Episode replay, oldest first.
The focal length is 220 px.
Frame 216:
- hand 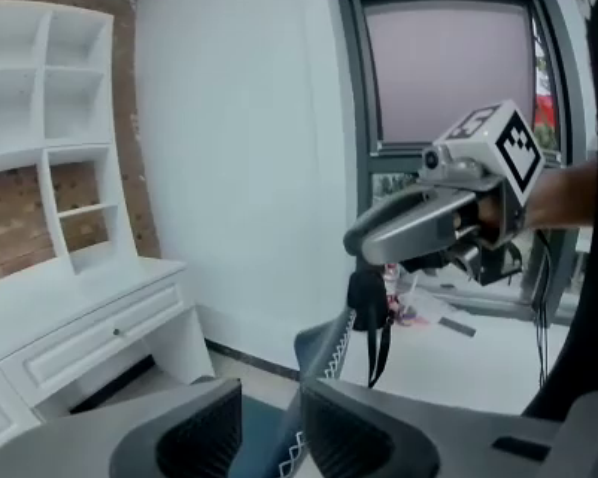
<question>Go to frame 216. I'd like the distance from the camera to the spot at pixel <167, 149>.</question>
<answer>About 106.2 centimetres from the camera.</answer>
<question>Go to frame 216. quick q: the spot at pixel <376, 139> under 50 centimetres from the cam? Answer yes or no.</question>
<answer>No.</answer>
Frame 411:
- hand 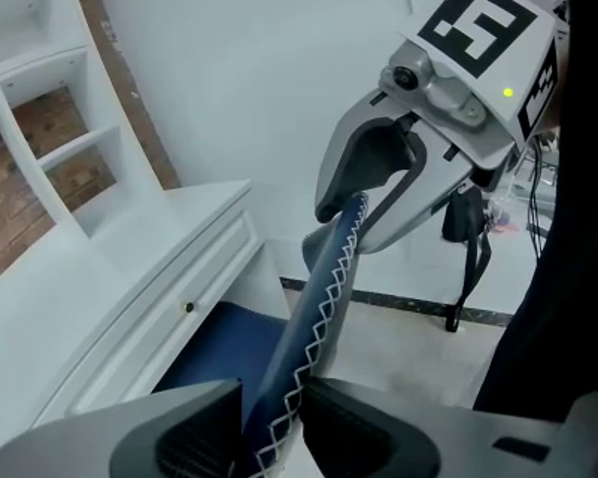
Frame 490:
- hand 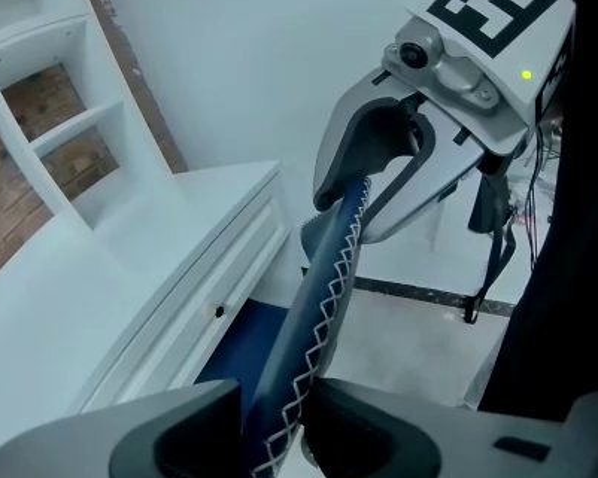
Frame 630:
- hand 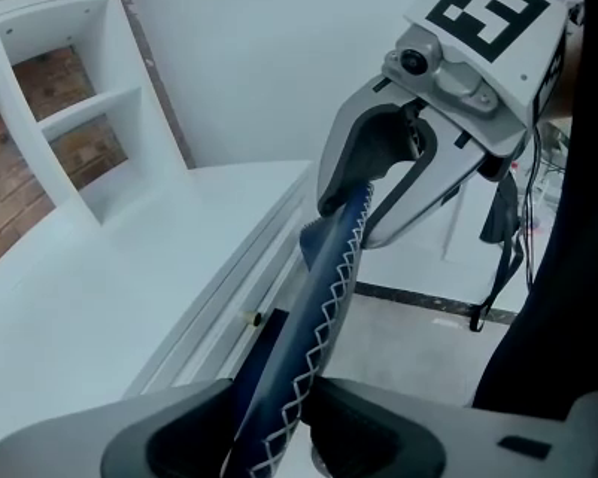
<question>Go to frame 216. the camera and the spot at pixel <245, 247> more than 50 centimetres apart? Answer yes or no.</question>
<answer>Yes.</answer>
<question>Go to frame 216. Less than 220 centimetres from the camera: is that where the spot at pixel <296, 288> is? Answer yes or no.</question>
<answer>Yes.</answer>
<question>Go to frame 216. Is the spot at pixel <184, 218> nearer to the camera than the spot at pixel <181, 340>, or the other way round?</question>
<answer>the spot at pixel <181, 340></answer>
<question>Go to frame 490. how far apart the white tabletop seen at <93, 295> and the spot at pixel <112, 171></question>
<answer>About 56.8 centimetres, straight-line.</answer>
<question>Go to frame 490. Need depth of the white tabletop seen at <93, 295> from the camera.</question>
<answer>It's roughly 24.5 centimetres from the lens.</answer>
